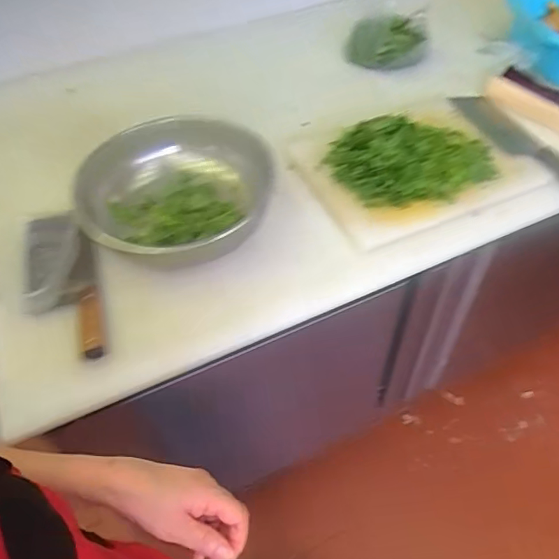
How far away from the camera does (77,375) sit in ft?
2.137

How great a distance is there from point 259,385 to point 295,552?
50.6cm

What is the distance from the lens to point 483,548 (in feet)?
4.173

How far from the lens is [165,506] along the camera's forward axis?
0.426 meters

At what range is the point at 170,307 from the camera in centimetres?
71.3

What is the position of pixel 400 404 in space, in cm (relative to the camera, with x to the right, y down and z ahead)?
(33.7, 35.0, 142.3)

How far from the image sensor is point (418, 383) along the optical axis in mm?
1206

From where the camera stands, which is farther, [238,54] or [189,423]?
[238,54]

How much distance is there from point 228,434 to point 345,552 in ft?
1.538

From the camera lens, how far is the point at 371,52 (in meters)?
1.114

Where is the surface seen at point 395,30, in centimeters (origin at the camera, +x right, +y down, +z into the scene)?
(24.4, -52.3, 106.9)

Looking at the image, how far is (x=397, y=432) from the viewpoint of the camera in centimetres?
139.8

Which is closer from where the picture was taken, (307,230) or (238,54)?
(307,230)

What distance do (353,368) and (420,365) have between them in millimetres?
175

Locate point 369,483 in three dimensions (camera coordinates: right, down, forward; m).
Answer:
(0.233, 0.530, 1.325)

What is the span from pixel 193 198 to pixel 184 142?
0.100m

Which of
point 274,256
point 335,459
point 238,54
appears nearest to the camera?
point 274,256

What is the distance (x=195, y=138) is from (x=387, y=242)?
35.6 centimetres

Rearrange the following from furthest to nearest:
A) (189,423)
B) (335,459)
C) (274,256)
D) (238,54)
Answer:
(335,459) → (238,54) → (189,423) → (274,256)

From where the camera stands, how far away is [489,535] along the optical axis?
4.235ft

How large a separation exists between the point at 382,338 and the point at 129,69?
2.904ft

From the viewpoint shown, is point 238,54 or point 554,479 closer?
point 238,54

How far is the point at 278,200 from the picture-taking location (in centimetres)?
85.1
